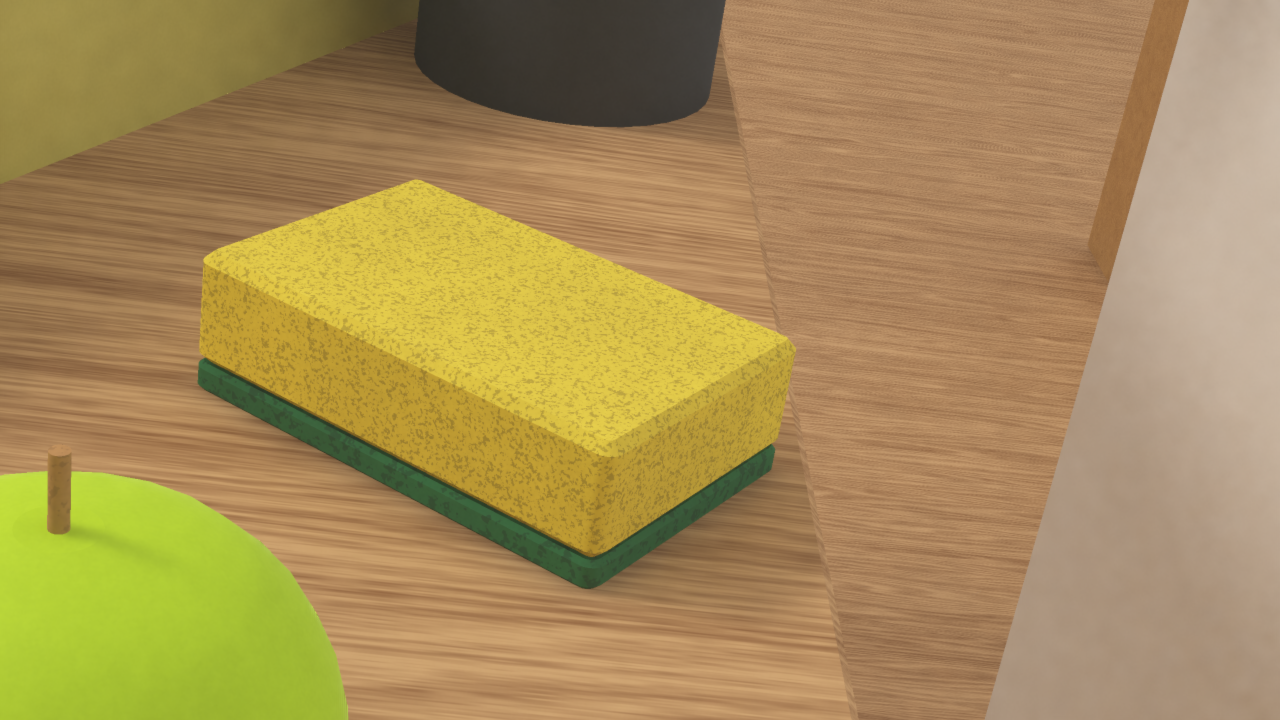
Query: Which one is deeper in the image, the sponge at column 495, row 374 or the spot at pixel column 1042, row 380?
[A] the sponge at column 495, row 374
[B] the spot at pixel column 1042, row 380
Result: [B]
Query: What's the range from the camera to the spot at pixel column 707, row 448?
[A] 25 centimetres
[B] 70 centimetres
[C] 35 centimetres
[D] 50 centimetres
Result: [C]
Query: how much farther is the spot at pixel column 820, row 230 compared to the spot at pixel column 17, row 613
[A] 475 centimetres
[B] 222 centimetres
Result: [B]
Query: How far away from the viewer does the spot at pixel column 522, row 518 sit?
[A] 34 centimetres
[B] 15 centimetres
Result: [A]
